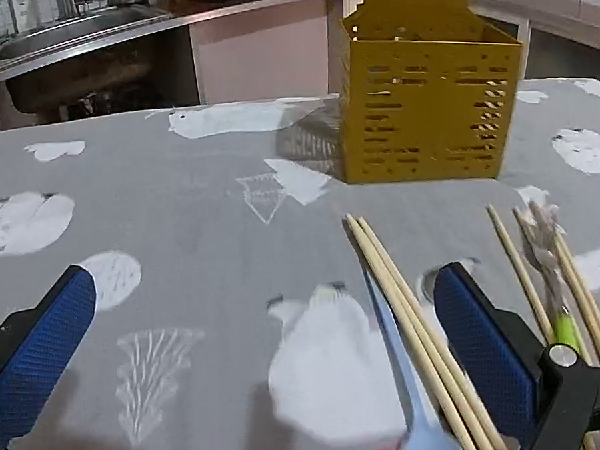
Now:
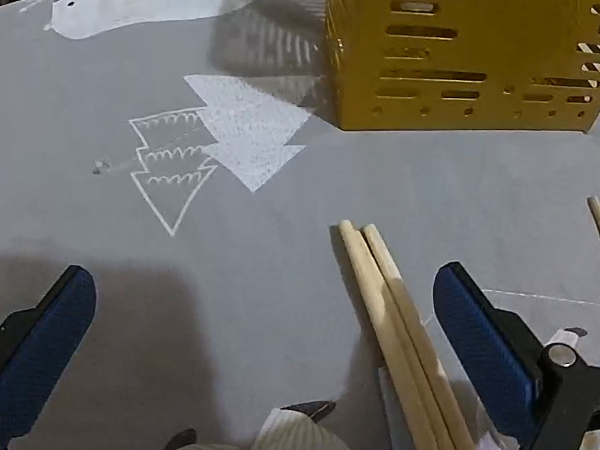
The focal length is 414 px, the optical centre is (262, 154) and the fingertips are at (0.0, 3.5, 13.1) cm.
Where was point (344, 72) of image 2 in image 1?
[347, 154]
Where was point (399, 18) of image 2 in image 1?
[369, 123]
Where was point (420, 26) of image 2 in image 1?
[380, 127]
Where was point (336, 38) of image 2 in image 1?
[344, 138]
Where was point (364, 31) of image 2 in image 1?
[354, 131]
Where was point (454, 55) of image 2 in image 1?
[400, 140]
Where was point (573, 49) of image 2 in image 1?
[468, 128]
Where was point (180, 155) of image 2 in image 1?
[267, 193]
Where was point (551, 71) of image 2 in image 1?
[457, 142]
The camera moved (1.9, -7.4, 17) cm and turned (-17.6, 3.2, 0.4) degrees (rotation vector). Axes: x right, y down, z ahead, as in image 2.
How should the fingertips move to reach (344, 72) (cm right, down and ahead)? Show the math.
Same point in image 1: (347, 154)
Lens distortion: small
With the camera's turn undone = (347, 154) rotated by (17.6, -3.2, -0.4) degrees = (326, 23)
Parallax in y = 23 - 72 = -49 px
Pixels from centre = 23 - 154 = -131 px
Depth = (focal length * move down - pixels from centre * move ahead) / parallax = (414 * (-7.4) - (-131) * 17) / (-49) = (-3063.6 - (-2227)) / (-49) = -836.6 / (-49) = 17.1 cm
Right of the camera ~ 3.5 cm
Down from the camera ~ -3.4 cm
From the fingertips = (right, down, depth) - fingertips = (3.5, -3.4, 17.1) - (0.0, 3.5, 13.1) = (3.5, -6.9, 4.0) cm
If I closed now, would that point be between the fingertips? no
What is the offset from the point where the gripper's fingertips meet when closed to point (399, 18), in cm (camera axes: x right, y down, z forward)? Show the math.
Same point in image 1: (369, 123)
Lens distortion: too large to triangulate
Estimated depth ~ 14.1 cm
Right of the camera ~ 5.1 cm
Down from the camera ~ -5.0 cm
From the fingertips = (right, down, depth) - fingertips = (5.1, -5.0, 14.1) - (0.0, 3.5, 13.1) = (5.1, -8.5, 1.0) cm
If I closed now, would that point be between the fingertips? no
